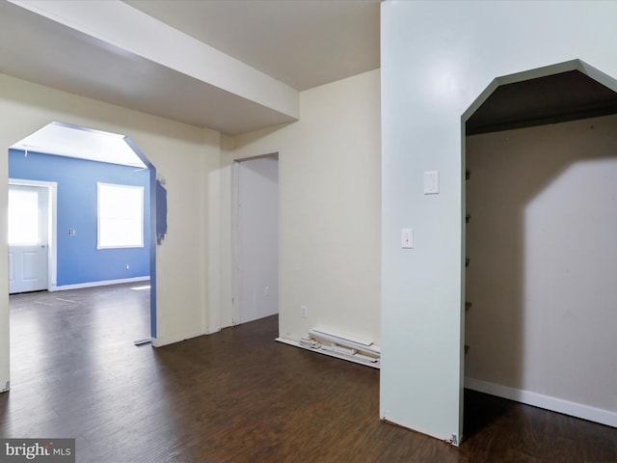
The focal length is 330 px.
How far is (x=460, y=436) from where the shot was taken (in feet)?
6.33

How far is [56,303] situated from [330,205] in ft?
16.9

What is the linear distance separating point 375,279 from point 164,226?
236 cm

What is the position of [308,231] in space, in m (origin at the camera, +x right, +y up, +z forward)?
(-0.01, -0.01, 3.63)

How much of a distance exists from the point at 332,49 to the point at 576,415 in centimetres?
320

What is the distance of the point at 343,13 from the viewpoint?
231cm

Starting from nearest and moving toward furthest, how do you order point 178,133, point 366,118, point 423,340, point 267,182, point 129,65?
1. point 423,340
2. point 129,65
3. point 366,118
4. point 178,133
5. point 267,182

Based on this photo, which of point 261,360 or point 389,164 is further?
point 261,360

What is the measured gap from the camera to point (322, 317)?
3.51m

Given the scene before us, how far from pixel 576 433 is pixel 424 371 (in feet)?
3.23

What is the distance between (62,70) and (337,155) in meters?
2.37

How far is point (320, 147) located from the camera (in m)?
3.52

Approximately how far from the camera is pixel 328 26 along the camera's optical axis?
2465 millimetres

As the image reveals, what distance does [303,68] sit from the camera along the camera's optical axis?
3.13 m

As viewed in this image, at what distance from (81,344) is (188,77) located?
3.05m

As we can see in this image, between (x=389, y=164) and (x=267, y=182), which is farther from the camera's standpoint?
(x=267, y=182)

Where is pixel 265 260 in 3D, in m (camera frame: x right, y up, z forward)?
(-0.62, -0.43, 4.82)

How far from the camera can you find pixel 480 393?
2525 mm

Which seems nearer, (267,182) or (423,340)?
(423,340)

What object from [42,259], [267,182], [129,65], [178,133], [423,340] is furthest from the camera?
[42,259]

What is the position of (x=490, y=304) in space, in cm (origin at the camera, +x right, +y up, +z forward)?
(139, -56, 254)

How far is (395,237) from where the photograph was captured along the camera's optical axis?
2104mm

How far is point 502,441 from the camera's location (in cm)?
194
